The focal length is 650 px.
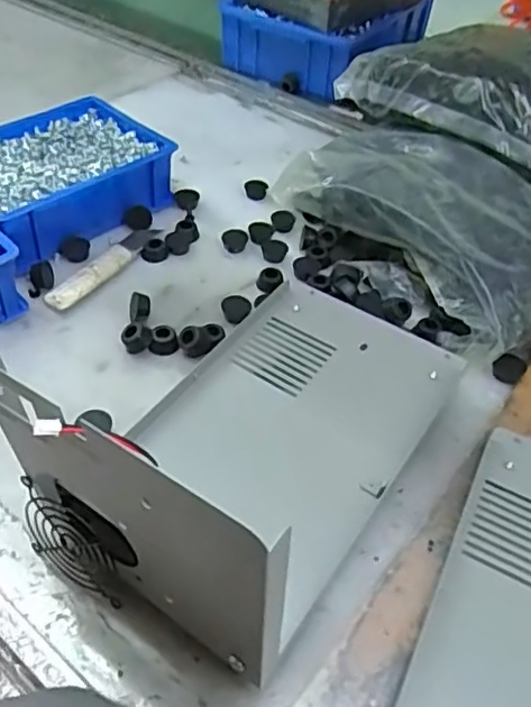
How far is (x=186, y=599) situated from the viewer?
340mm

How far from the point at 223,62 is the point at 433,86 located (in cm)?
40.5

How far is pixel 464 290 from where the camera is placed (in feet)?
1.717

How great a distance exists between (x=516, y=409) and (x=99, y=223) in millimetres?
395

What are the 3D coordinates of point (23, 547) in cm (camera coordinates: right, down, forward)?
(-14.6, 11.6, 39.5)

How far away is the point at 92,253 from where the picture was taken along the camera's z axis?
58.2 centimetres

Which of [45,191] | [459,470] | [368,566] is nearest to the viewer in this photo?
[368,566]

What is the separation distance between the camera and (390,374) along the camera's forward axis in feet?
1.564

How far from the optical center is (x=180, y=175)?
698 mm

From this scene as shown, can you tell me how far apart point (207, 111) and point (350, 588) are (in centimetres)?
61.8

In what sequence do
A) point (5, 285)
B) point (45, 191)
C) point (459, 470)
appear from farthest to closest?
1. point (45, 191)
2. point (5, 285)
3. point (459, 470)

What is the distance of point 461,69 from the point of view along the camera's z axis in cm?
57.9

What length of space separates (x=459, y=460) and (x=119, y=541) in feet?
0.768

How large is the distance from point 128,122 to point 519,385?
44.6 centimetres

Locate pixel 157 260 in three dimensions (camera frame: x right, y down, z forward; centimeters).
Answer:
(-9.8, -8.5, 58.8)

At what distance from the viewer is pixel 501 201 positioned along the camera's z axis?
562mm

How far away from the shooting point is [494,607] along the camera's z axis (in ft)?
1.237

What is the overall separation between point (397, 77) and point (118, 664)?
1.750 feet

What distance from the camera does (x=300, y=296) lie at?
53.3 centimetres

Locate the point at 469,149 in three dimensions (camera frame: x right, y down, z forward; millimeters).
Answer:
(185, -185, 586)

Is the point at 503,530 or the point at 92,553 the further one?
the point at 503,530

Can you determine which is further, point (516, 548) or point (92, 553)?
point (516, 548)

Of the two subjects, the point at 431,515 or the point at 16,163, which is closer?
the point at 431,515
